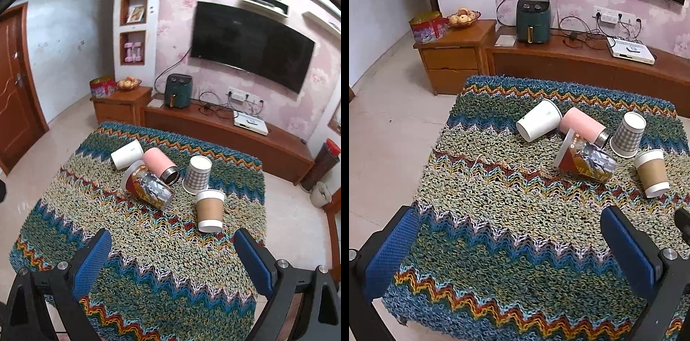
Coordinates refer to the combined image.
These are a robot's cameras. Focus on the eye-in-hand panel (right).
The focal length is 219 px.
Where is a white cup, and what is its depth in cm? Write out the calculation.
Pixel: (539, 120)
Edge pixels: (529, 110), (548, 132)
Size in pixels = sqrt((548 - 529)^2 + (132 - 110)^2) = 29 px
Real size ≈ 6.1 cm
Depth = focal length * real size / size in pixels = 219 * 6.1 / 29 = 46.1 cm
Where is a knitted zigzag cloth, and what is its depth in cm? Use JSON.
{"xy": [507, 227], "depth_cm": 38.2}
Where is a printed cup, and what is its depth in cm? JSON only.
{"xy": [585, 161], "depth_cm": 38.3}
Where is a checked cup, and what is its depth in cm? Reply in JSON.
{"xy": [629, 135], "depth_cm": 41.0}
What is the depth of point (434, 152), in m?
0.491
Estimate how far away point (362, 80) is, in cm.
186.9
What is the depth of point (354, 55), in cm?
169.4
